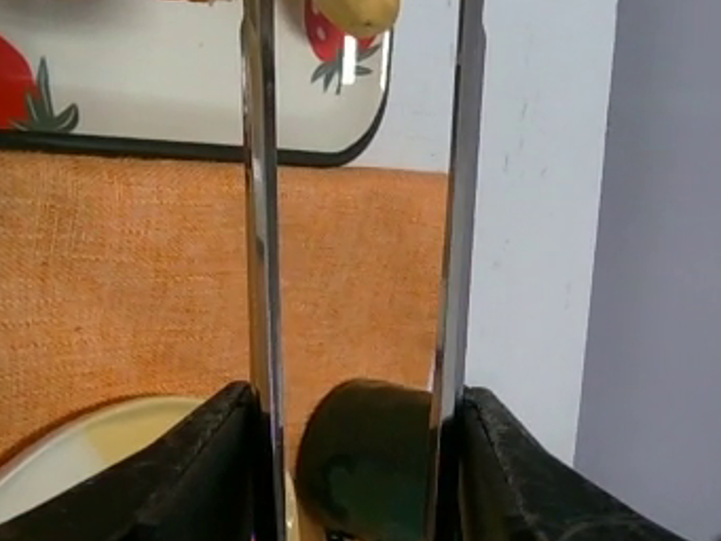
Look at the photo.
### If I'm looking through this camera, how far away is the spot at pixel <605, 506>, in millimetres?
87 millimetres

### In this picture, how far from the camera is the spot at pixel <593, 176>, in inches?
27.8 inches

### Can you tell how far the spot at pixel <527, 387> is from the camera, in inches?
25.6 inches

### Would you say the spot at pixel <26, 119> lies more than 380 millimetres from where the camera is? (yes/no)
No

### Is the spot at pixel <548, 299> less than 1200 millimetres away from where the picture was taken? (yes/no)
Yes

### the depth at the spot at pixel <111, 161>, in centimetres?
29.6 centimetres

